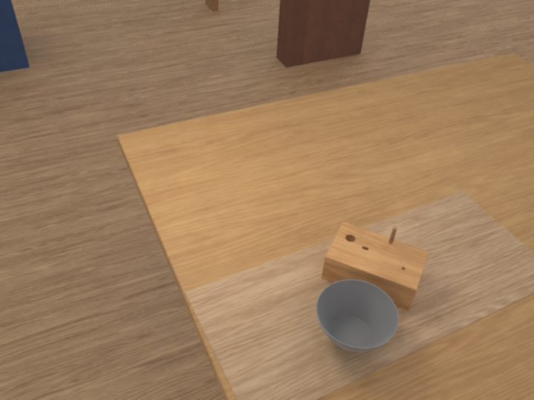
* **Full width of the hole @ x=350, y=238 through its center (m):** 0.019 m
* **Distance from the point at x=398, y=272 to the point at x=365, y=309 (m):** 0.084 m
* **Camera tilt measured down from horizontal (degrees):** 42 deg
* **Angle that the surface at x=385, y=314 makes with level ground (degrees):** 62 deg
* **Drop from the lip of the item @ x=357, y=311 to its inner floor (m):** 0.057 m
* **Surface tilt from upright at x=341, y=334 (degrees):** 90 deg
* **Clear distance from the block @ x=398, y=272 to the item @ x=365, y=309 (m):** 0.021 m
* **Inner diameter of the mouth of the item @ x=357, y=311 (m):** 0.126 m
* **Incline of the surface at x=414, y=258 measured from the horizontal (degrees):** 0 deg
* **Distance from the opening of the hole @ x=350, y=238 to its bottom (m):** 0.014 m
